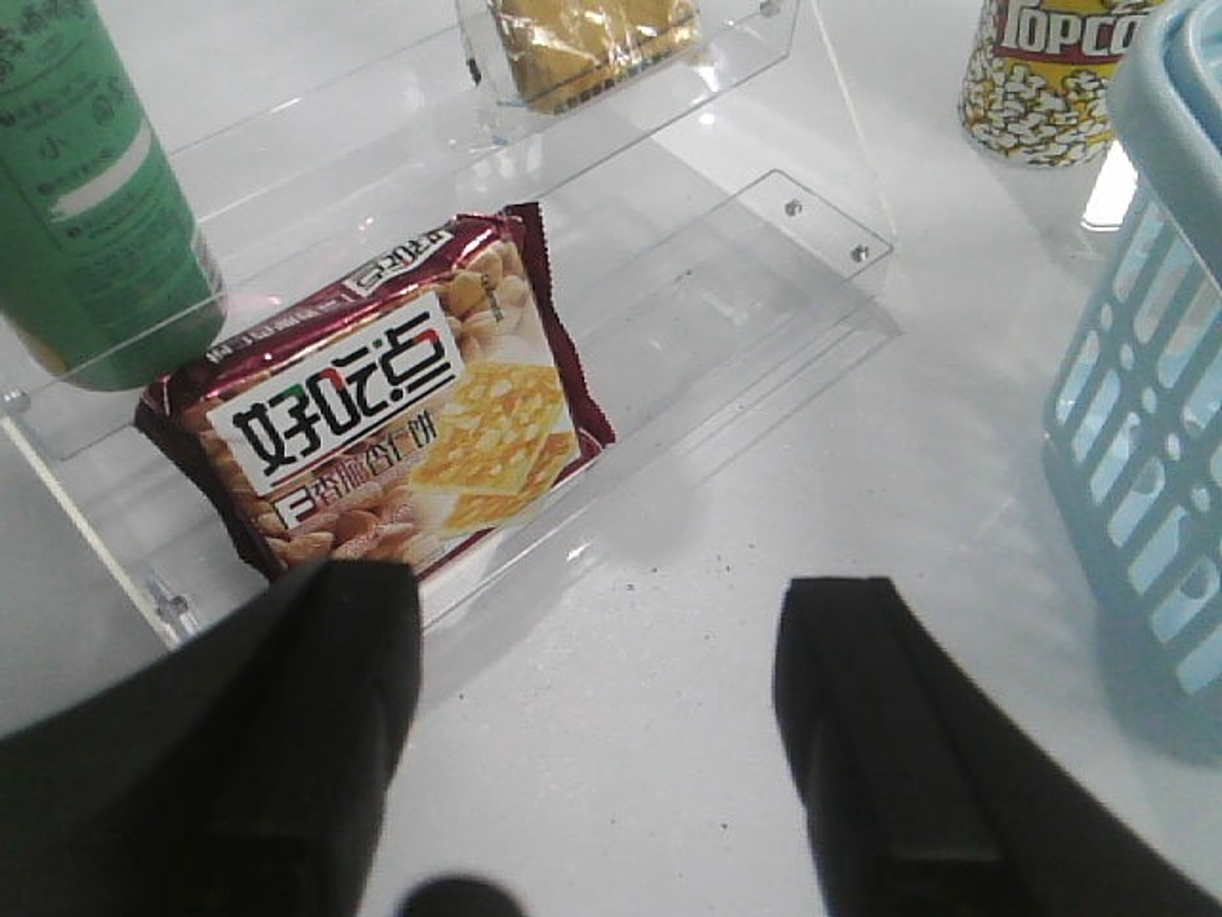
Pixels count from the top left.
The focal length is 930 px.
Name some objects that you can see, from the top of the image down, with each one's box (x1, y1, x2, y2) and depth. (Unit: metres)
blue plastic basket: [1044, 0, 1222, 697], 0.332 m
green can: [0, 0, 223, 390], 0.278 m
yellow red can: [959, 0, 1161, 166], 0.494 m
brown snack package: [136, 204, 615, 577], 0.323 m

